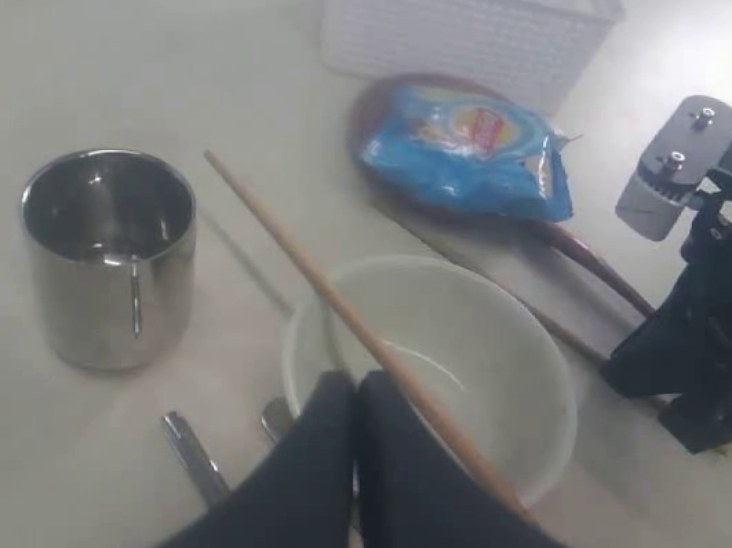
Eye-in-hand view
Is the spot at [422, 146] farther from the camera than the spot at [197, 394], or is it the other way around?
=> I think the spot at [422, 146].
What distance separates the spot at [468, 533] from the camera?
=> Approximately 2.6 inches.
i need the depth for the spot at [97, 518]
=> Close to 11.6 inches.
